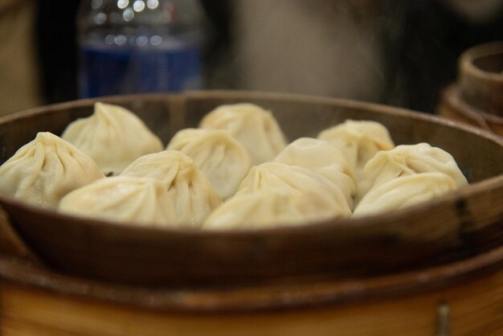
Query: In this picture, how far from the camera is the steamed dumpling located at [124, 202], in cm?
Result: Roughly 45.4 cm from the viewpoint.
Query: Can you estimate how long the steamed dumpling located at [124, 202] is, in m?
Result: Maybe 0.052 m.
